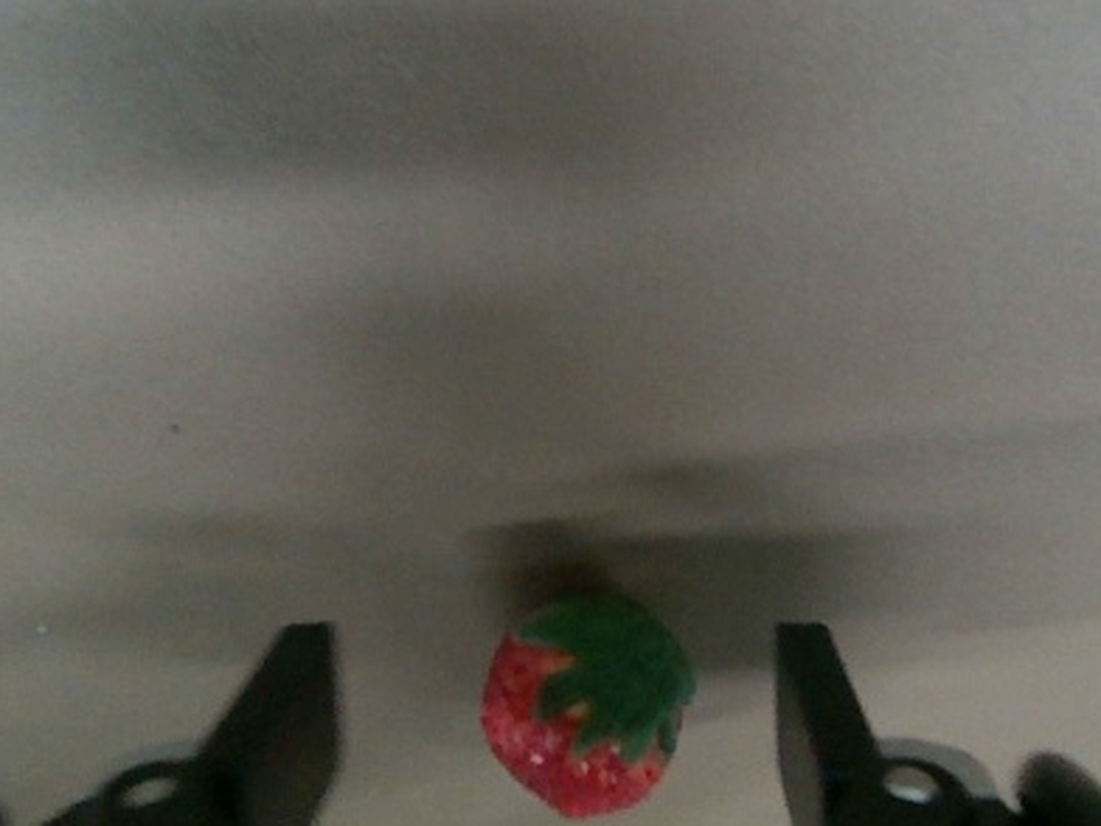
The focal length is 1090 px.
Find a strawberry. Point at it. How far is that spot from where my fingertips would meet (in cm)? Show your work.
Where the fingertips would meet: pixel (528, 667), depth ≈ 16.4 cm
Strawberry: pixel (588, 681), depth ≈ 16.0 cm
Ahead = object depth - fingertip depth = 16.0 - 16.4 = -0.4 cm
Right of the fingertips ≈ 0.9 cm
Down from the fingertips ≈ 0.1 cm
Total distance = √(ahead² + right² + down²) = √((-0.4)² + 0.9² + 0.1²) = 1.0 cm
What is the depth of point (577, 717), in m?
0.158
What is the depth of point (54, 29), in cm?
14.3
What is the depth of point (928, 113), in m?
0.148
